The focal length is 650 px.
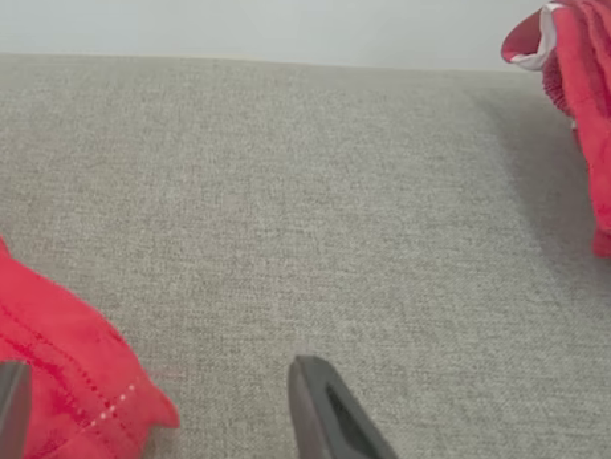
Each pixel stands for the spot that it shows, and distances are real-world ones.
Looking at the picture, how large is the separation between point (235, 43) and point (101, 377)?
412 millimetres

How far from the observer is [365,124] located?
0.29 metres

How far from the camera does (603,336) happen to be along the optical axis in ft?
0.66

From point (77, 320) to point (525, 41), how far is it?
231mm

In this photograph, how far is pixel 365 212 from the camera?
0.23 m

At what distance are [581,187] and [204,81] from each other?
16.1 centimetres

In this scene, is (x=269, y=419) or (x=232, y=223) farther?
(x=232, y=223)

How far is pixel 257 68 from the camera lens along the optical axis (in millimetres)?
331

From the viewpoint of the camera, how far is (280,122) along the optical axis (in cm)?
28.2

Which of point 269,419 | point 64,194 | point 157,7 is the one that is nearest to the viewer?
point 269,419

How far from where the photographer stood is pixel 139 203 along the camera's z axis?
21.7 cm

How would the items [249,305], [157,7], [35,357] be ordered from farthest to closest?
1. [157,7]
2. [249,305]
3. [35,357]

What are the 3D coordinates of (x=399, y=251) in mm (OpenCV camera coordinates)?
(28, 7, 217)

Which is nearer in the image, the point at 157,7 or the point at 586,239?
the point at 586,239

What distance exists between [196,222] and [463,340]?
89mm

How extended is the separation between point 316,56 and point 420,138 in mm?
250

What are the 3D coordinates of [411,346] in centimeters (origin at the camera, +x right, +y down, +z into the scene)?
(2.8, 3.2, 18.2)

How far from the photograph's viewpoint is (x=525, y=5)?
20.31 inches

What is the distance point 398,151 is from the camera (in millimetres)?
272

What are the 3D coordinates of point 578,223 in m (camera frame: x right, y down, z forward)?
(0.091, 0.000, 0.246)

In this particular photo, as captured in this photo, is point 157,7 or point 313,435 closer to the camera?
point 313,435

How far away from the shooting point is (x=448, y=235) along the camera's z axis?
228mm

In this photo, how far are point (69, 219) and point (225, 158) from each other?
6.8 cm
